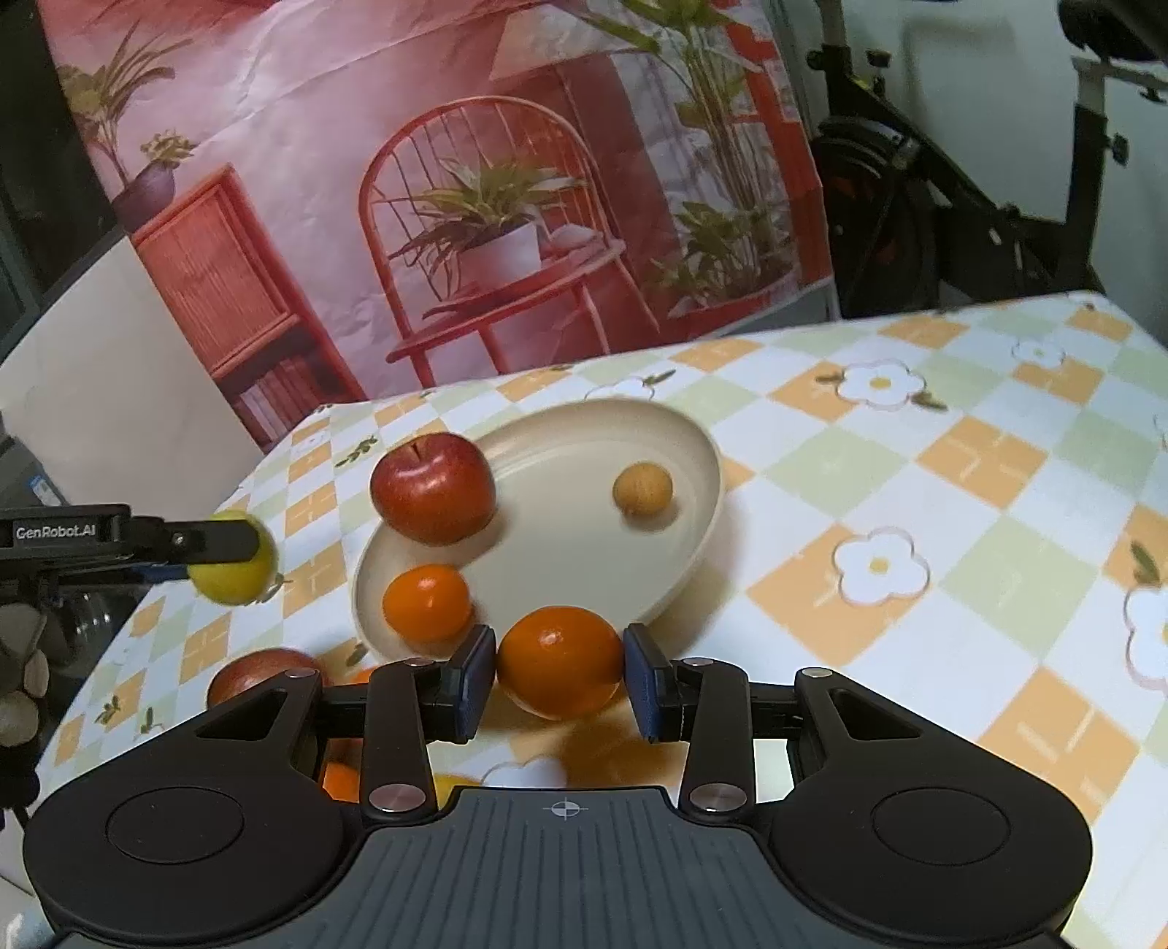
1. Ignoring how they appear in the image, which is bigger: the small orange at 428,603 or the tan fruit at 643,490?
Options: the small orange | the tan fruit
the small orange
2. In the picture, would the small orange at 428,603 be moved right or left to get to the green apple at 234,577?
Options: left | right
left
3. Pretend the robot grabs the red apple at 433,488 and brings it to the green apple at 234,577. Does the gripper carry it left or right in the frame?
Options: left | right
left
4. Which horizontal direction does the small orange at 428,603 take toward the cream plate at 679,439 in this image, right or left?
Options: left | right
right
